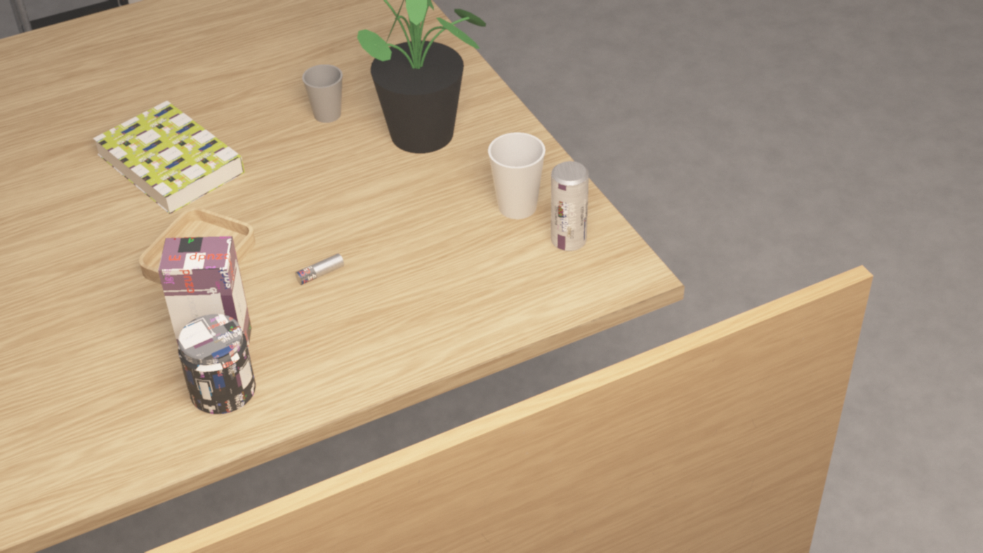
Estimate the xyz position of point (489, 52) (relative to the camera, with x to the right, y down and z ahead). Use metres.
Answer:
(-0.006, -0.586, 3.607)

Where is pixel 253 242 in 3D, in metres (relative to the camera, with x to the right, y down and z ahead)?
(-0.354, -0.051, 2.048)

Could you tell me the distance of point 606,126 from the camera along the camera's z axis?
336.8 centimetres

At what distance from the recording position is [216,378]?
1.760 metres

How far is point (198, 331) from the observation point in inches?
69.77

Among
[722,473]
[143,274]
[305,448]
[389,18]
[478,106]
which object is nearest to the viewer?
[722,473]

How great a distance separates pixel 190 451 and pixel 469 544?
452 mm

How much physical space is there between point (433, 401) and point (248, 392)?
952 mm

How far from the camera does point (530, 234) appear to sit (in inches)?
80.91

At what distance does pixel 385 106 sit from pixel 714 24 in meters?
1.757

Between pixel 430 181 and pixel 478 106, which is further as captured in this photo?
pixel 478 106

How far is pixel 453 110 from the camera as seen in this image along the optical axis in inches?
85.38

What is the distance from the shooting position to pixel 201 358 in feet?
5.706

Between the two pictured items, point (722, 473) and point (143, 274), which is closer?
point (722, 473)

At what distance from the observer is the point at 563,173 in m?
1.946

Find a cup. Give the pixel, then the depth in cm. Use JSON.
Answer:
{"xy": [517, 172], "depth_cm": 200.4}

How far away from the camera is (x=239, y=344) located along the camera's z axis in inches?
69.38

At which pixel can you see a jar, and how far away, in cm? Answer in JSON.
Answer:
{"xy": [216, 363], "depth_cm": 174.7}

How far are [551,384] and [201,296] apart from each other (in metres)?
1.106
